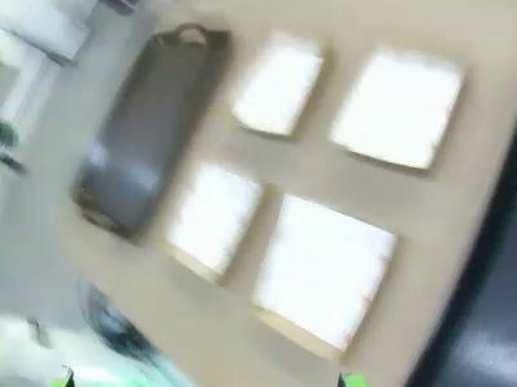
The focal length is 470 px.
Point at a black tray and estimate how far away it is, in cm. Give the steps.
Pixel: (172, 82)
Opposite edges: (99, 223), (200, 25)
Size in pixels = sqrt((200 - 99)**2 + (223 - 25)**2) = 222 px
Physical size ~ 41.3 cm
Depth = focal length * physical size / size in pixels = 470 * 41.3 / 222 = 87.4 cm
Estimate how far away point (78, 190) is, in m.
0.959
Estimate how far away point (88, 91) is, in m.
3.322
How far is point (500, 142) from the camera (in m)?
0.393
